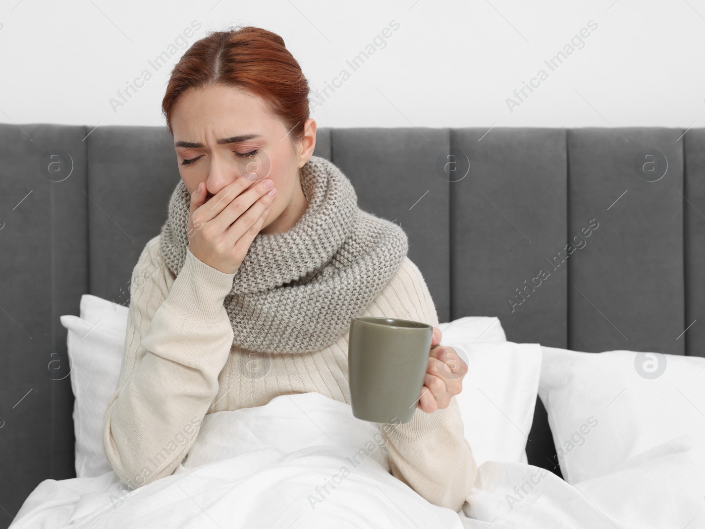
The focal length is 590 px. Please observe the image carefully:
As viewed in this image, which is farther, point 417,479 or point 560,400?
point 560,400

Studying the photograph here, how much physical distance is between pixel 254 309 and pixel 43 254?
2.03 ft

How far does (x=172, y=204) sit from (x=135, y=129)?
37 cm

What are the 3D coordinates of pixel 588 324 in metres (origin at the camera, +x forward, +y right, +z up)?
(1.41, 0.56, -0.14)

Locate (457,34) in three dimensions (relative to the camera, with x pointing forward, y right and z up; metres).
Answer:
(1.48, 0.26, 0.57)

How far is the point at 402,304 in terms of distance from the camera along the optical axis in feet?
3.52

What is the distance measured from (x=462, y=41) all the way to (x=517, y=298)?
0.65m

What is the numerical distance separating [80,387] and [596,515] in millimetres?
1016

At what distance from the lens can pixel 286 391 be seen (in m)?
1.06

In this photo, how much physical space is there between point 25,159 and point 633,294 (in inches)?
56.5

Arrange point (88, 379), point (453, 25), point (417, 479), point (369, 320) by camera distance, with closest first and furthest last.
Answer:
1. point (369, 320)
2. point (417, 479)
3. point (88, 379)
4. point (453, 25)

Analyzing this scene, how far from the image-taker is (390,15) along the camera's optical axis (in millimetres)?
1463

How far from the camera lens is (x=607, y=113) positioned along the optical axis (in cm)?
151

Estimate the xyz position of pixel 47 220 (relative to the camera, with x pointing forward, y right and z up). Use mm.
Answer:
(1347, -691, 100)

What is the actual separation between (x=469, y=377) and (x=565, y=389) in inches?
8.7

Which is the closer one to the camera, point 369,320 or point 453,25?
point 369,320

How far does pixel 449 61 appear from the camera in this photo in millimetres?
1485

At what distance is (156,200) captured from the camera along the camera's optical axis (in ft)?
4.49

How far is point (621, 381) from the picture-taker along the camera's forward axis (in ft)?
3.94

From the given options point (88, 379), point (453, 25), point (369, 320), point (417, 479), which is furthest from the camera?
point (453, 25)

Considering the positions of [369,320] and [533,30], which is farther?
[533,30]

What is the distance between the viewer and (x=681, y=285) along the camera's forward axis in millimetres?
1406

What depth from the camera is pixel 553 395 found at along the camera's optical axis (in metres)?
1.27
